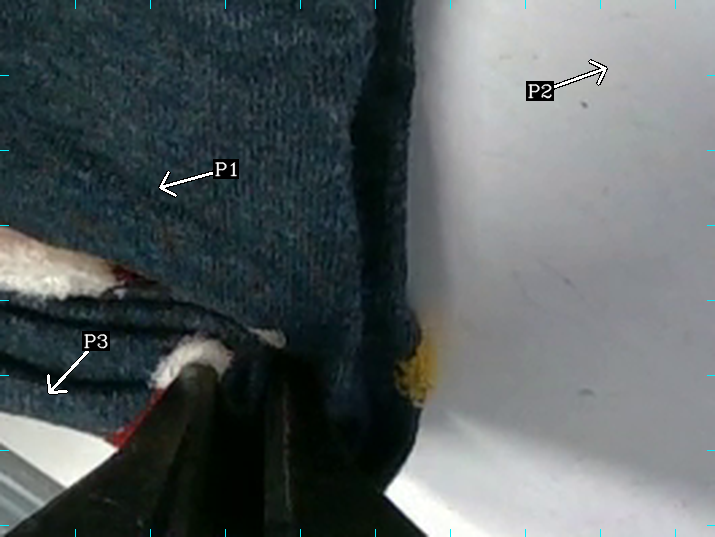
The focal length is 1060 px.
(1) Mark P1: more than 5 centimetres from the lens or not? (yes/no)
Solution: Yes.
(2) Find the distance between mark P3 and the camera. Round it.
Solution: 15 centimetres.
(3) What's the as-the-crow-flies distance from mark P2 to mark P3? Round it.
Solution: 10 centimetres.
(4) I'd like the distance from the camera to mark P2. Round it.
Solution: 9 centimetres.
